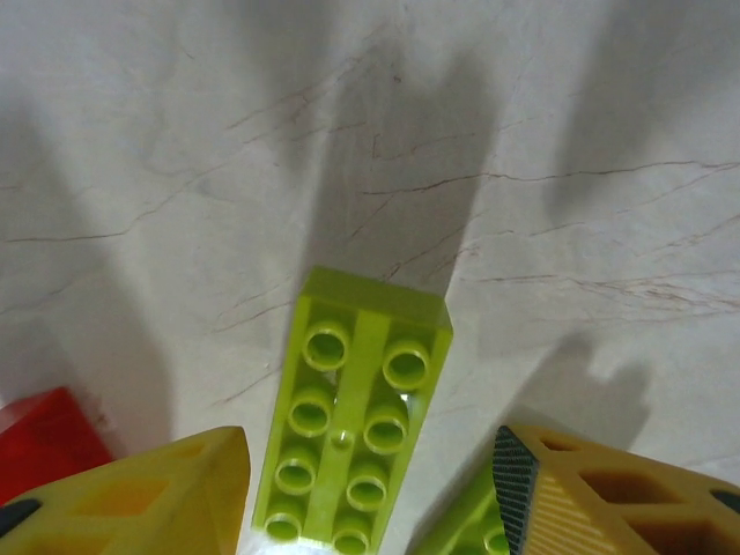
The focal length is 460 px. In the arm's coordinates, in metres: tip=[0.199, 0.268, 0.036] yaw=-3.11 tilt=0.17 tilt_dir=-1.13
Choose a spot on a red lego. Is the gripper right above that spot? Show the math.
Red lego: at (50, 444)
Going straight down, the gripper lands at: (372, 442)
Offset right in the image ≈ -0.080 m
Offset up in the image ≈ -0.010 m
Image right, in the arm's axes = (cos(yaw), sin(yaw)) = (cos(-3.11), sin(-3.11)) = (-1.000, -0.032)
Image up, in the arm's axes = (-sin(yaw), cos(yaw)) = (0.032, -1.000)
Move = offset right * image right + offset up * image up = -0.080 * (-1.000, -0.032) + (-0.010) * (0.032, -1.000) = (0.080, 0.013) m
Goal = tip + move = (0.199, 0.268) + (0.080, 0.013) = (0.279, 0.281) m
Length of the move = sqrt(0.080^2 + 0.013^2) = 0.081 m
Lined up (within 0.02 m)? 0.081 >= 0.02, so no
